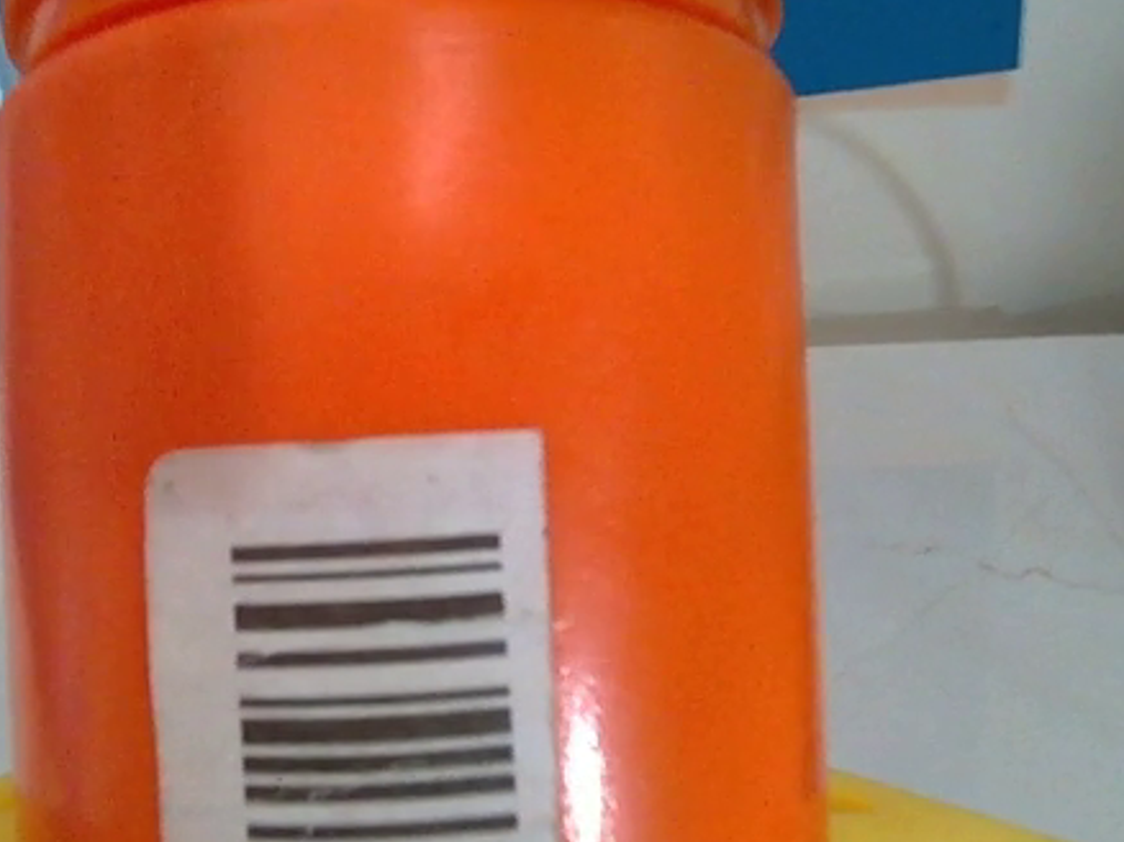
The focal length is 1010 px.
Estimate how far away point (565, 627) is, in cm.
5.4
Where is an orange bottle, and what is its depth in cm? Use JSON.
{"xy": [417, 327], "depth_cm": 5.4}
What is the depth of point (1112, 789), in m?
0.302
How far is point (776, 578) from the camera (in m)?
0.061
